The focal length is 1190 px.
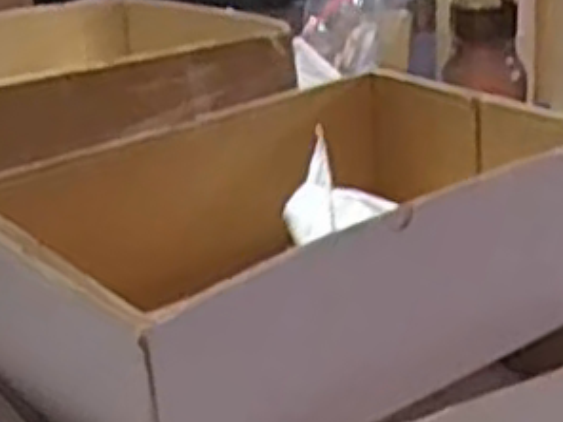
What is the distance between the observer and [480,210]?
1.902 ft

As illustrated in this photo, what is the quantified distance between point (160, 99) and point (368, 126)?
13.4 cm

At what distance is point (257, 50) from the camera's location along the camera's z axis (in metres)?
0.726

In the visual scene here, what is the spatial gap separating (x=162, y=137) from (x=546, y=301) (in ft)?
0.750

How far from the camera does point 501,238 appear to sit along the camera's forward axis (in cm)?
58.6

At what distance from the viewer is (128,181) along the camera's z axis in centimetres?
64.6

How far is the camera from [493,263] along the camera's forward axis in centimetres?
58.6

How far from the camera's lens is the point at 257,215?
687 millimetres

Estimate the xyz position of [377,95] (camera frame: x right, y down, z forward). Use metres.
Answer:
(0.061, -0.072, 0.754)

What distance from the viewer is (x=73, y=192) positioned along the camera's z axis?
62.9cm

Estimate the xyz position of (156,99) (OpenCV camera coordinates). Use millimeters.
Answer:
(-73, -65, 699)

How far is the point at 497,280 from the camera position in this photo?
587 mm

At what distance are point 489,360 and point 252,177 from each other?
0.599ft

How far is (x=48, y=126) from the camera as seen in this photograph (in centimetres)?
66.2

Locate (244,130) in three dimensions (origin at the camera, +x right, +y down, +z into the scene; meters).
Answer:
(-0.022, -0.047, 0.697)

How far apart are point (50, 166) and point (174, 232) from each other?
7.7 cm
